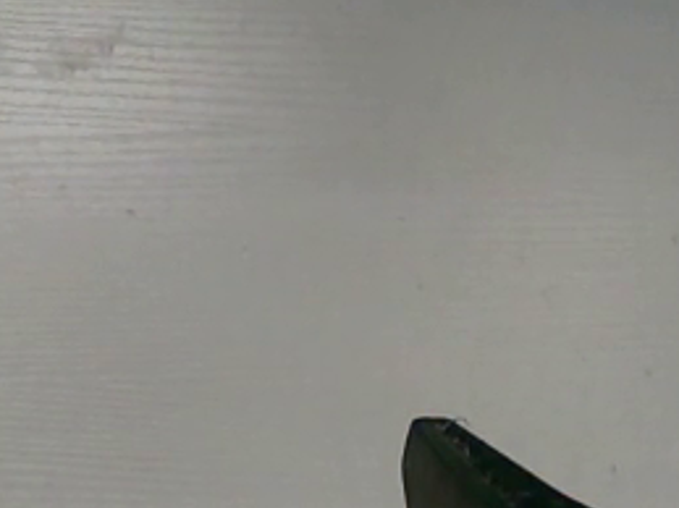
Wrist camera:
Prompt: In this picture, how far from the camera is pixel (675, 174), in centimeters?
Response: It's 41.3 cm away.

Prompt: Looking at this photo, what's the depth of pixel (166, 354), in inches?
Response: It's about 14.9 in away.

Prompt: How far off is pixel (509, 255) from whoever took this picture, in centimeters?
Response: 40.1 cm, roughly.

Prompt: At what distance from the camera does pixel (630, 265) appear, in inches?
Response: It's roughly 16.0 in from the lens.

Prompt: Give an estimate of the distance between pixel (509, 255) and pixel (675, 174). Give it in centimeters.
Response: Roughly 7.2 cm.

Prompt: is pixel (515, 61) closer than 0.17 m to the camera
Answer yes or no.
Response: No.

